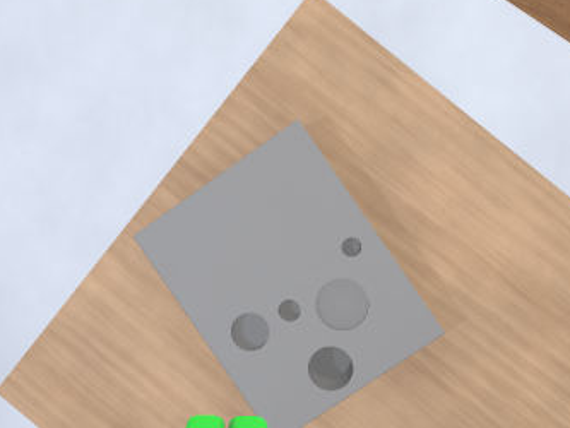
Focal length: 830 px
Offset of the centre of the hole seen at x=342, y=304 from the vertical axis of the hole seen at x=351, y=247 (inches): 1.3
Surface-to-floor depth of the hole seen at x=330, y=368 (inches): 1.5
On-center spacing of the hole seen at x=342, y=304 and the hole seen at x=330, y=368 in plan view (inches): 1.5
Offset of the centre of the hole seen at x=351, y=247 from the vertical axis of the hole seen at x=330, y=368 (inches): 2.8
